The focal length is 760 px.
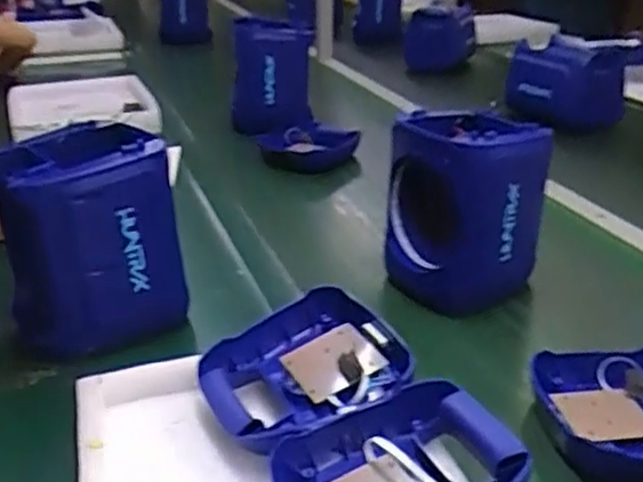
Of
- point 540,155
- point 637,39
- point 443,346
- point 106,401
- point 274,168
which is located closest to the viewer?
point 106,401

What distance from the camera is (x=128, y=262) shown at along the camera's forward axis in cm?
82.8

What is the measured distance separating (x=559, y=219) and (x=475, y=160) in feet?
0.597

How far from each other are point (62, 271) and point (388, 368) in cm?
37.8

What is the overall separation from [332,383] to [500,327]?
36.0cm

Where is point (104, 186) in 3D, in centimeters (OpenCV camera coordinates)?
(-22.5, -5.6, 79.6)

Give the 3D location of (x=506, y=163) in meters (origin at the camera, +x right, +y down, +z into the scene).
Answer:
(0.210, -0.088, 0.855)

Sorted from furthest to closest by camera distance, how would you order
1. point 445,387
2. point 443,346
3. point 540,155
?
1. point 443,346
2. point 540,155
3. point 445,387

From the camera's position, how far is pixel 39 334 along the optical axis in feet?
3.044

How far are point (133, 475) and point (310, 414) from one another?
15.7 centimetres

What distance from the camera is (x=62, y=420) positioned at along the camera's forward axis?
0.744m

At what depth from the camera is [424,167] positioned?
92.6 cm

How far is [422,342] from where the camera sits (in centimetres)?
102.8

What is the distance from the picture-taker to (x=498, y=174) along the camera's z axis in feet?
2.833

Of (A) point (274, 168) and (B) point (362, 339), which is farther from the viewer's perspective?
(A) point (274, 168)

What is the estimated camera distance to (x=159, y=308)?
87.2 cm

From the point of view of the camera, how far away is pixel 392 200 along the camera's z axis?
3.277ft

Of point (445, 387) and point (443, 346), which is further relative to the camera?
point (443, 346)

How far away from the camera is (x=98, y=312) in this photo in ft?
2.850

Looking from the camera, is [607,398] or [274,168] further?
[274,168]

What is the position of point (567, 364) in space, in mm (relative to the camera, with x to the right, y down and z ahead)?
(258, 130, 788)

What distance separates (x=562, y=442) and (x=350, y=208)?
81.2cm

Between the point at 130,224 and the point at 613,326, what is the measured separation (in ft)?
2.216
